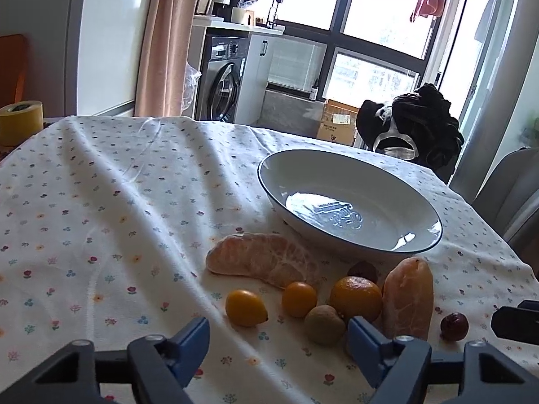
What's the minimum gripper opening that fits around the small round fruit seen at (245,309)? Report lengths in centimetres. 2.5cm
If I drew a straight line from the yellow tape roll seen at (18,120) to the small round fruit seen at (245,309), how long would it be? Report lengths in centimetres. 44.2cm
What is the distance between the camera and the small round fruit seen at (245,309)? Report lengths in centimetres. 21.6cm
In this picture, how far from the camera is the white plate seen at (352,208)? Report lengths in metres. 0.384m
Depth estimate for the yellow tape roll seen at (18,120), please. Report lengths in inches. 13.8in
